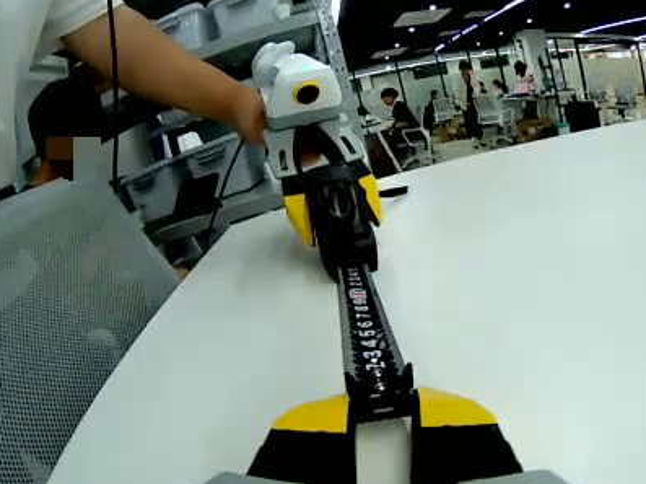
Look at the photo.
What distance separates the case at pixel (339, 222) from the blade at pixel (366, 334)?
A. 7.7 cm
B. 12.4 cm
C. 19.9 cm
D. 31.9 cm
B. 12.4 cm
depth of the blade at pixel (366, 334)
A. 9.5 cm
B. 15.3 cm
B. 15.3 cm
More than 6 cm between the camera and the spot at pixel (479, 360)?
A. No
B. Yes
B. Yes
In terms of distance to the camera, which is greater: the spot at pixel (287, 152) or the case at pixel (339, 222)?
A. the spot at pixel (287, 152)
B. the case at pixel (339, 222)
A. the spot at pixel (287, 152)
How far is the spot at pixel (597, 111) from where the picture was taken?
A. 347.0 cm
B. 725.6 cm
A. 347.0 cm
